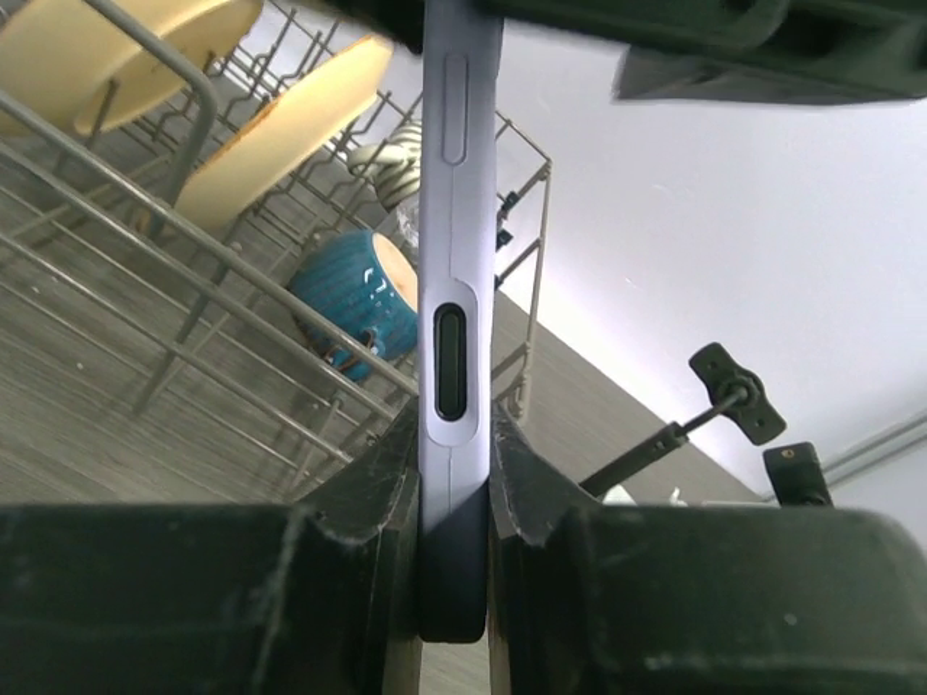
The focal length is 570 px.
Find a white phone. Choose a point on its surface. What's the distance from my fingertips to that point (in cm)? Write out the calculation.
Where the fingertips would meet: at (455, 415), depth ≈ 14.9 cm
White phone: at (461, 36), depth ≈ 9.1 cm
Ahead = object depth - fingertip depth = 9.1 - 14.9 = -5.8 cm
Right of the fingertips ≈ 0.2 cm
Down from the fingertips ≈ -6.8 cm
Distance = √(ahead² + right² + down²) = √((-5.8)² + 0.2² + (-6.8)²) = 8.9 cm
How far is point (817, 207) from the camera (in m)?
0.65
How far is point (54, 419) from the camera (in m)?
0.29
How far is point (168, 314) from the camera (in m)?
0.37
